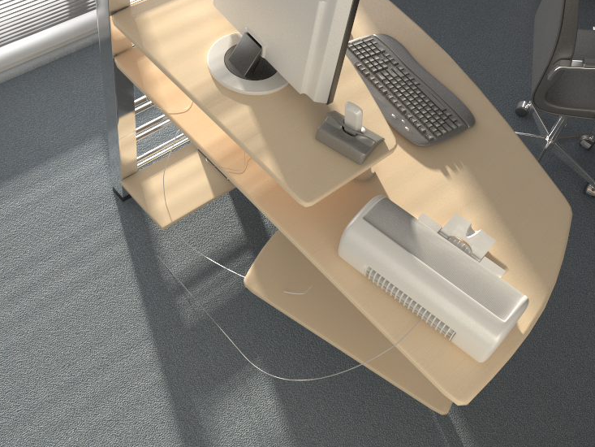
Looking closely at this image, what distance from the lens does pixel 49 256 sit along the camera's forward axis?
100 inches

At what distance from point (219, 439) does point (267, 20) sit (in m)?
1.28

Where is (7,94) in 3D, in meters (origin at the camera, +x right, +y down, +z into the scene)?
(-1.22, -0.54, 2.96)

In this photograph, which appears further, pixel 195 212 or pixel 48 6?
pixel 48 6

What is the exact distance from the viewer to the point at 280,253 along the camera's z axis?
2.36 metres

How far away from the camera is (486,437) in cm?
240

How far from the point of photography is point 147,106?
2474mm

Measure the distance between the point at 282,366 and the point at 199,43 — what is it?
110 cm

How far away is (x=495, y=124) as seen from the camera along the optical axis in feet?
7.24

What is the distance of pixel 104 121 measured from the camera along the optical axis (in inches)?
116

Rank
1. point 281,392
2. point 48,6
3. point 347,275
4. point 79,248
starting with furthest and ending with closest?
point 48,6
point 79,248
point 281,392
point 347,275

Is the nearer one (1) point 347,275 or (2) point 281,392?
(1) point 347,275

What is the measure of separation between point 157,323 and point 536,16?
6.19 ft

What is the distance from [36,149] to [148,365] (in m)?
1.04

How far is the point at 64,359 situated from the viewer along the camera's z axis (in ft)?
7.63

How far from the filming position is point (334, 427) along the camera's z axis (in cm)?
234

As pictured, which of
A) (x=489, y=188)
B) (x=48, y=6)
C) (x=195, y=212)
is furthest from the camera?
(x=48, y=6)

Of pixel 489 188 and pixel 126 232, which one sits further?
pixel 126 232

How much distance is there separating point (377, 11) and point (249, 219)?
898 mm

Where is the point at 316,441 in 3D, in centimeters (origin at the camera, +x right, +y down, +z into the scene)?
(6, 69, 230)

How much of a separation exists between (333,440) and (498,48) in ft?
7.26

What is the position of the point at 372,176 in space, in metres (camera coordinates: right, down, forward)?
(0.21, -0.13, 2.01)

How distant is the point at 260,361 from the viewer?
2432 millimetres
